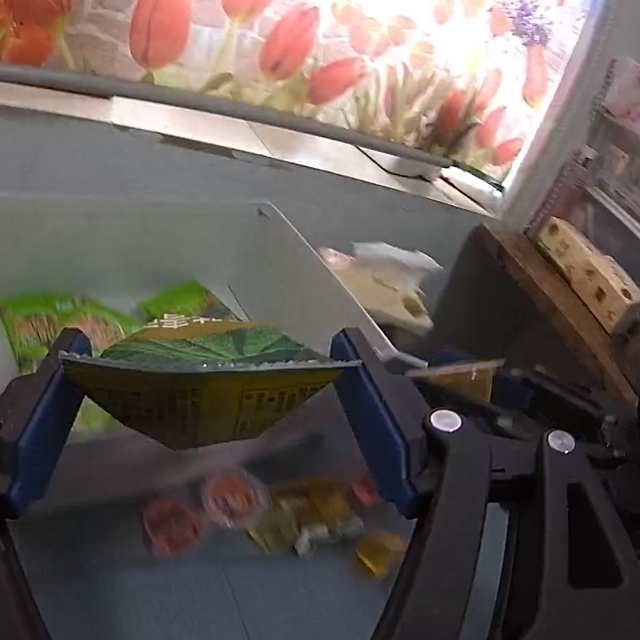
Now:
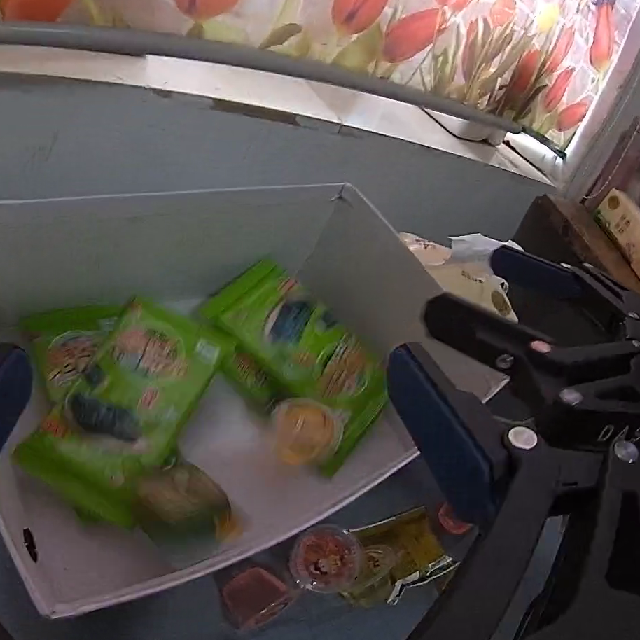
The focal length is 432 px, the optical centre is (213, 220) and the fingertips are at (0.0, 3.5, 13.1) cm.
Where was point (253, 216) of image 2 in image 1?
[184, 224]
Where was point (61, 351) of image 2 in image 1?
[27, 324]
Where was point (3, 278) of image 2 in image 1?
out of view
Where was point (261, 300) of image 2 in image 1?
[191, 297]
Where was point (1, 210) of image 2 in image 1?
out of view
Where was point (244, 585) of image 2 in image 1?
[162, 511]
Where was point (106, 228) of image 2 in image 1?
[67, 224]
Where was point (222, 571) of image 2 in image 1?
[142, 499]
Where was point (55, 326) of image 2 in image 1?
[24, 304]
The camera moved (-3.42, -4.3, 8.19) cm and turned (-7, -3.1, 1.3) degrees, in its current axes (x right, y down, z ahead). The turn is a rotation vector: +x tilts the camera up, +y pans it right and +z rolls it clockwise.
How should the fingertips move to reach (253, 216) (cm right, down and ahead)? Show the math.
Match in image 1: (184, 224)
Lens distortion: small
Corrected for the turn = (184, 224) rotated by (7, 3.1, -1.3) degrees = (207, 171)
Shift in x = 207 - 253 = -46 px
Pixels from centre = 207 - 213 = -6 px
Depth = (focal length * move right - pixels from centre * move ahead) / shift = (432 * (-3.42) - (-6) * 8.19) / (-46) = (-1477.44 - (-49.14)) / (-46) = -1428.3 / (-46) = 31.1 cm
Right of the camera = (x - centre x) * depth / focal length = (253 - 213) * 31.1 / 432 = 2.9 cm
Down from the camera = (y - centre y) * depth / focal length = (216 - 220) * 31.1 / 432 = -0.3 cm
From the fingertips = (right, down, depth) - fingertips = (2.9, -0.3, 31.1) - (0.0, 3.5, 13.1) = (2.9, -3.8, 18.0) cm
Between the fingers? no
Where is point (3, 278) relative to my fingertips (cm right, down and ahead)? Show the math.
Match in image 1: out of view, so can't triangulate
Depth by eye ≈ 25.4 cm
Right of the camera ≈ -13.6 cm
Down from the camera ≈ 3.7 cm
From the fingertips = (right, down, depth) - fingertips = (-13.6, 3.7, 25.4) - (0.0, 3.5, 13.1) = (-13.6, 0.2, 12.3) cm
Between the fingers? no
